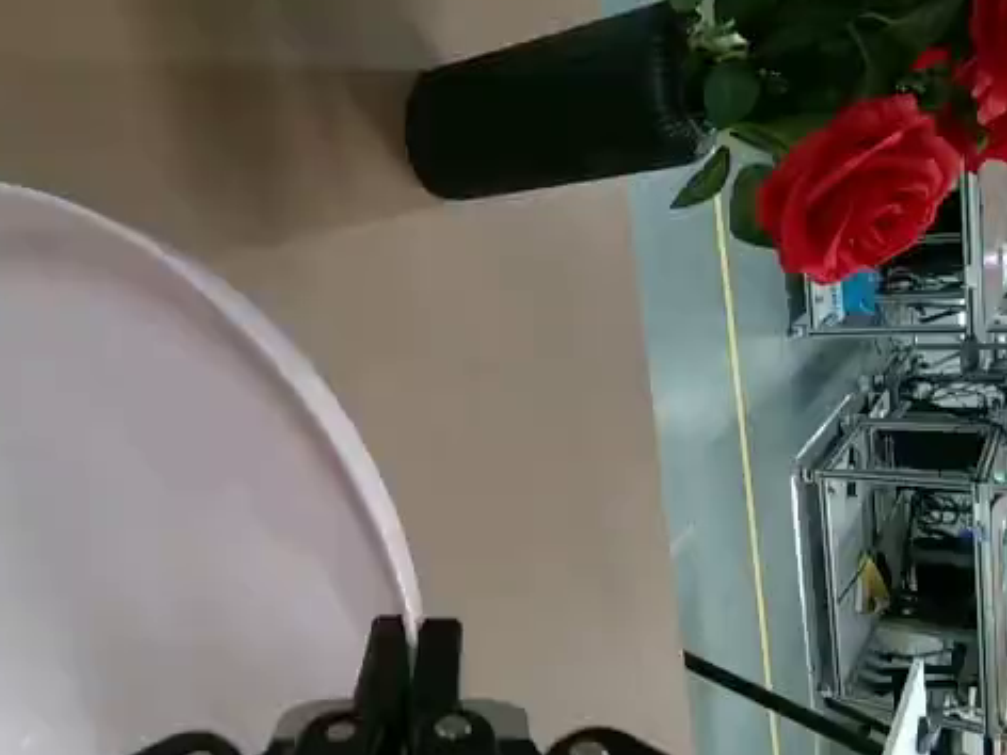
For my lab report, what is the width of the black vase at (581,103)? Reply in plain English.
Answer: Around 3.5 inches across.
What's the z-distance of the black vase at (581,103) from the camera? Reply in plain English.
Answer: Around 19.1 inches.
